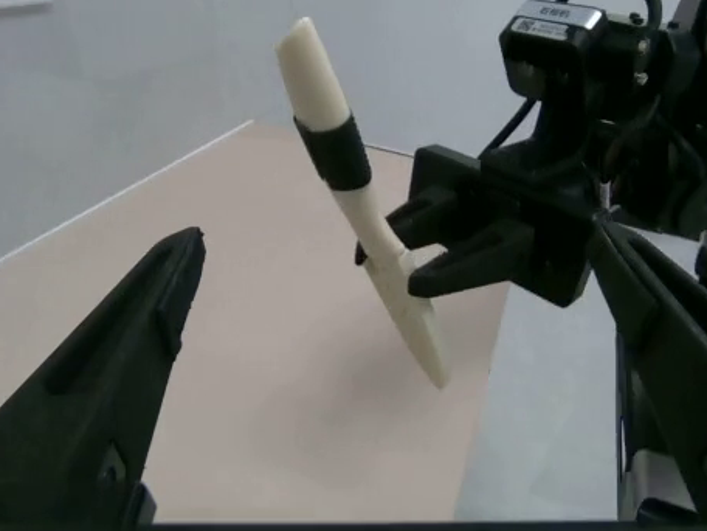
The knife located at (362,204) or the spot at (107,163), farther from camera? The spot at (107,163).
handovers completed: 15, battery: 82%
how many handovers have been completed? 15 handovers have been completed.
distance from camera to the spot at (22,281) in m? Around 0.598 meters.
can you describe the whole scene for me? a black robot gripper on the right holds a cream-colored, blade-shaped object with a black band at a slant. below it is a flat beige surface with light grey areas around it. dark gripper fingers also poke in from the left and right edges of the view.
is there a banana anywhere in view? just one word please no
Estimate depth: the spot at (473,388). (Unit: m) Around 0.523 meters.
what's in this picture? a black robot gripper is holding a cream-colored, knife-like object with a black band around it, above a pale beige surface.
depth of the spot at (565,205)
(Unit: m) Around 0.259 meters.
